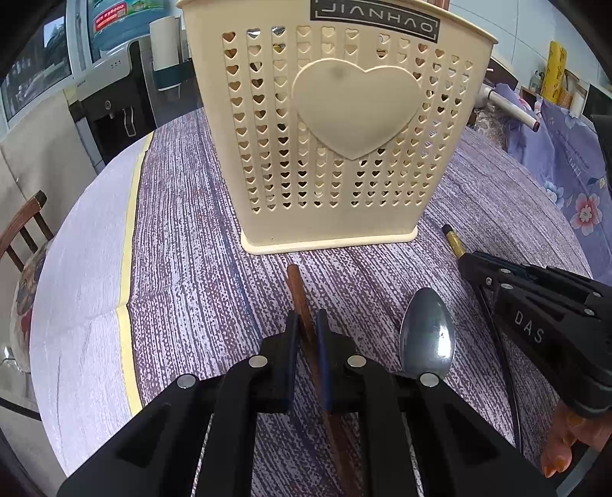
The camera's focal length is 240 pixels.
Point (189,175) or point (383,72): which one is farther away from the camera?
point (189,175)
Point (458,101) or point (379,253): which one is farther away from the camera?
point (379,253)
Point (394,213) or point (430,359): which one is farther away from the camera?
point (394,213)
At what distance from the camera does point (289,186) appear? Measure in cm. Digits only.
11.8
